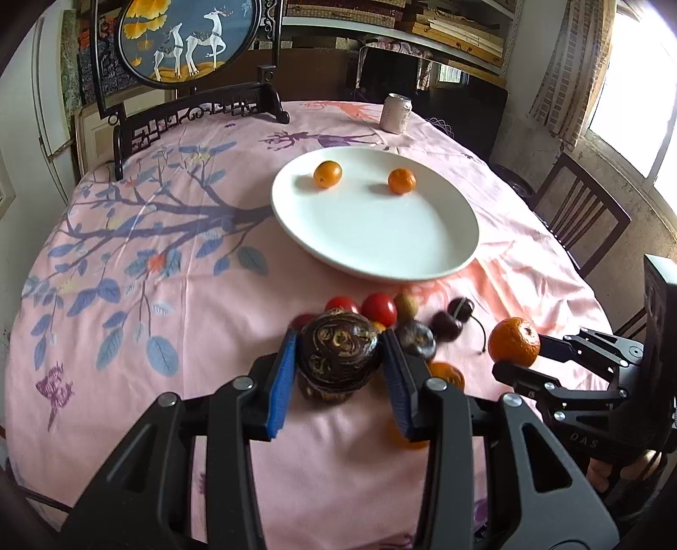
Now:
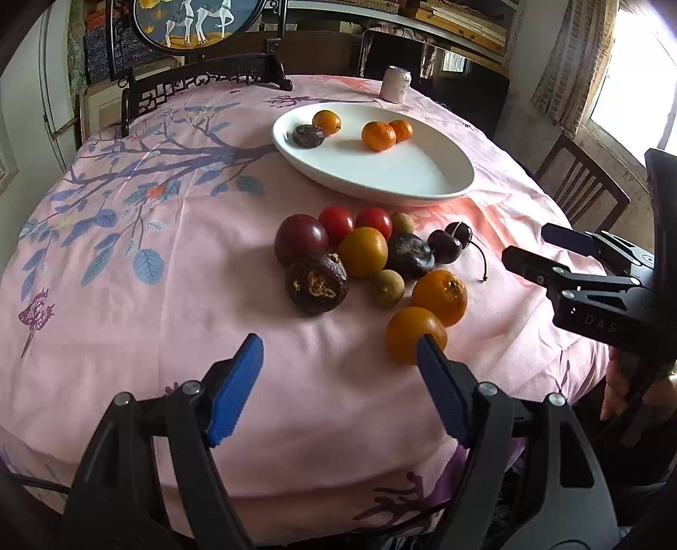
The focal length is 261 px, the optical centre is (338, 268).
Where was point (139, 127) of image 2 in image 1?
[133, 168]
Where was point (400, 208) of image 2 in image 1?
[403, 284]
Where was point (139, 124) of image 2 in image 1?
[133, 164]
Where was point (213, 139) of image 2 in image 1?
[210, 194]
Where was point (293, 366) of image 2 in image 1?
[310, 454]
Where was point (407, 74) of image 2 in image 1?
[408, 103]
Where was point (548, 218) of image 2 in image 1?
[550, 262]
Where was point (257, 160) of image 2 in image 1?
[258, 226]
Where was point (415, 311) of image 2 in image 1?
hidden
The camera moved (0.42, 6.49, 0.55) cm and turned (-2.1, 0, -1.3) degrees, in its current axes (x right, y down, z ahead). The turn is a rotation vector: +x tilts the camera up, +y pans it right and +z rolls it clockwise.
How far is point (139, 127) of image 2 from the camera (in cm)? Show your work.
Match in image 1: (133, 168)
Lens distortion: too large to triangulate
Estimated depth ≈ 33.6 cm
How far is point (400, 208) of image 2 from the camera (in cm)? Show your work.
Match in image 1: (403, 284)
Lens distortion: small
With the camera's turn undone = (403, 284) rotated by (2.1, 0, 1.3) degrees = (403, 276)
Parallax in y = 276 - 208 = 68 px
Pixels from centre = 276 - 268 = 8 px
Depth = (focal length * move down - pixels from centre * move ahead) / parallax = (261 * 6.49 - 8 * 0.55) / 68 = (1693.89 - 4.4) / 68 = 1689.49 / 68 = 24.8 cm
